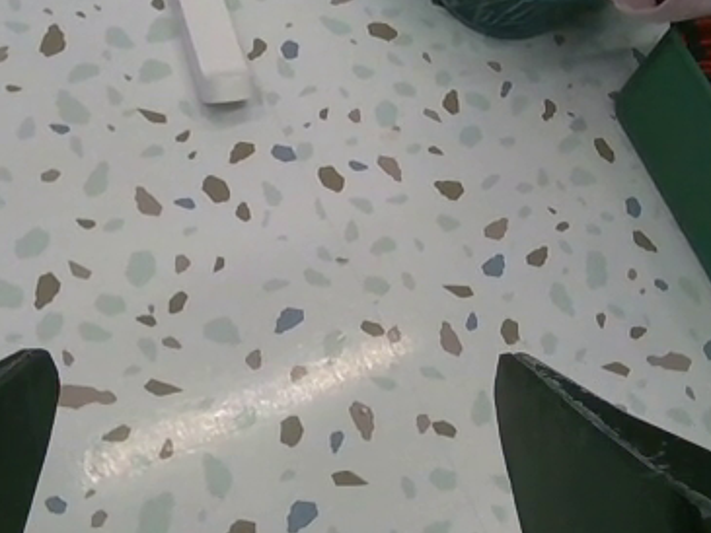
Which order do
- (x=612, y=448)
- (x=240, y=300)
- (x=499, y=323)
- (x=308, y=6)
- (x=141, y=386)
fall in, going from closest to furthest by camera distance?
(x=612, y=448)
(x=141, y=386)
(x=240, y=300)
(x=499, y=323)
(x=308, y=6)

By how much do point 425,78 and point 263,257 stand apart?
0.592 ft

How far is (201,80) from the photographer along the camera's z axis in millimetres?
445

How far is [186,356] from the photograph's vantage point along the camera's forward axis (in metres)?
0.393

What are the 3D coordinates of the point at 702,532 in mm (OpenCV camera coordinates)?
(33, 26, 75)

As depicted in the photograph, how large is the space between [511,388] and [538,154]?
1.309ft

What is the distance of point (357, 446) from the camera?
399 mm

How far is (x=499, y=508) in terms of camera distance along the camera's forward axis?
1.335ft

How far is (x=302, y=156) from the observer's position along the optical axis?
46.3 centimetres

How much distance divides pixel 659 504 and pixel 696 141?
17.79 inches

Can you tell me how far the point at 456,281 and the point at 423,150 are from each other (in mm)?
91

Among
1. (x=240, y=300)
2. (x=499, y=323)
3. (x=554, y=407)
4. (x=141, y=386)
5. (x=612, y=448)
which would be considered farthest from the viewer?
(x=499, y=323)

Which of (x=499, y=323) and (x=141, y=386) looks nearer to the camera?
(x=141, y=386)

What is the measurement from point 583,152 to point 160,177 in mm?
287

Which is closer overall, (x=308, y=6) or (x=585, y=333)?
(x=585, y=333)

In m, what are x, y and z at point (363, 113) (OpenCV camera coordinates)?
(0.005, -0.099, 0.489)

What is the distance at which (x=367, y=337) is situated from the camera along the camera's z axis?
426 mm

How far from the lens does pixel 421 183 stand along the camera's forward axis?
18.85 inches

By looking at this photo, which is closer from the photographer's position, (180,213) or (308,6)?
(180,213)

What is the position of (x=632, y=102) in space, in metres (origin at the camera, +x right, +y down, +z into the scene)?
(0.190, -0.114, 0.529)

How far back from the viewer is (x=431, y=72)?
52.0 cm

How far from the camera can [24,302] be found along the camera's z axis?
0.380 m

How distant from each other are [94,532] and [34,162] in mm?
201
